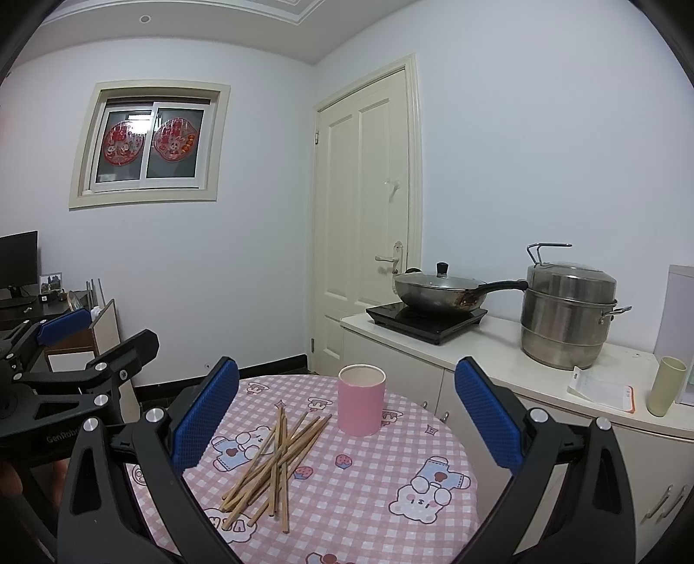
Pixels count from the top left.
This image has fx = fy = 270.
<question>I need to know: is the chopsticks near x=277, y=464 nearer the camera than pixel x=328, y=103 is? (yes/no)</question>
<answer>yes</answer>
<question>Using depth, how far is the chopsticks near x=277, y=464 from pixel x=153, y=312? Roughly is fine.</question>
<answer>about 149 centimeters</answer>
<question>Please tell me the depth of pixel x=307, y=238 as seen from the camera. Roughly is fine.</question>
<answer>about 194 centimeters</answer>
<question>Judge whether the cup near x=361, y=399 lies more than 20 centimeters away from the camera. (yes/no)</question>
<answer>yes</answer>
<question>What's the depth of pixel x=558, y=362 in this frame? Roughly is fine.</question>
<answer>about 46 centimeters</answer>
